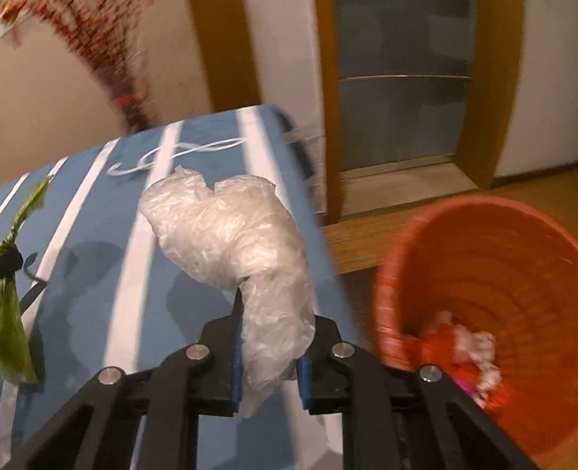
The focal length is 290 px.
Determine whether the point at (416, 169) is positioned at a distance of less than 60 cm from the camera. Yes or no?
no
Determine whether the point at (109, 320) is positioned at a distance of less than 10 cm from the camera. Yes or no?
no
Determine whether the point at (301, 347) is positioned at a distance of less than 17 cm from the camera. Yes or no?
yes
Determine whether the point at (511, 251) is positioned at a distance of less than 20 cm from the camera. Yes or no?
no
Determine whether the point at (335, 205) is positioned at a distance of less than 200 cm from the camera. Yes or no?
yes
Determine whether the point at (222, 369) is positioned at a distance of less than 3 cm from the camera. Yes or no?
no
